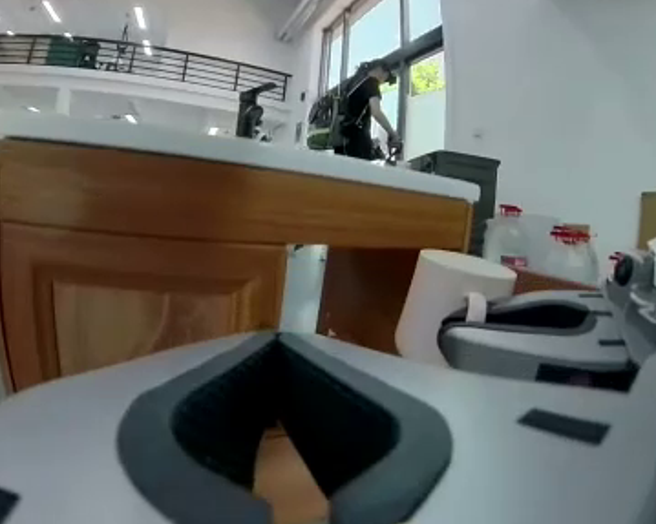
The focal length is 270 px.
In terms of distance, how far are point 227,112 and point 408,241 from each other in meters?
6.417

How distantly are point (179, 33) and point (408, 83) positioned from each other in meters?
5.133

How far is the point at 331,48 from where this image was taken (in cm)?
481.0

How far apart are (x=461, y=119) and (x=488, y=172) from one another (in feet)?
3.350

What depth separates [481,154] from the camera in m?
2.235

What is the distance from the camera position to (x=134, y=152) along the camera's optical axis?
180 mm

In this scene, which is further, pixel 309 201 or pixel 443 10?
pixel 443 10

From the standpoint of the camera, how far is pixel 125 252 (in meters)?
0.199

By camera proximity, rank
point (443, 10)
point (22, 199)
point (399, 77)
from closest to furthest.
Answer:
point (22, 199) < point (443, 10) < point (399, 77)

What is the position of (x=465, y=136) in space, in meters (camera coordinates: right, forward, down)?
(1.328, 2.350, -1.115)

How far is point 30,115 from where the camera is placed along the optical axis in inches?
4.94

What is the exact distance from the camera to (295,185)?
0.840ft

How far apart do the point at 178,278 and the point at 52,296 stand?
0.121 m

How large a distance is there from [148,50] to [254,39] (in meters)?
2.533

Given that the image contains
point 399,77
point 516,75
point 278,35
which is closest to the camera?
point 516,75

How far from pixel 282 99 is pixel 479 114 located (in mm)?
5094

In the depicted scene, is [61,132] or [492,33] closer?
[61,132]

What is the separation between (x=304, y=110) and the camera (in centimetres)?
517.9

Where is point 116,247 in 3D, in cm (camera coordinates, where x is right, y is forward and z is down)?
(-17.9, 19.4, -0.5)

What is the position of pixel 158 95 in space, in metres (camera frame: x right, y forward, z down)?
(-3.485, 4.329, -3.393)

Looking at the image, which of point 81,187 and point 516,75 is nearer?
point 81,187

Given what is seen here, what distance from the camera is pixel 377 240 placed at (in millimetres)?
319

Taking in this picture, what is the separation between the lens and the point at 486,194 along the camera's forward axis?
1.722m
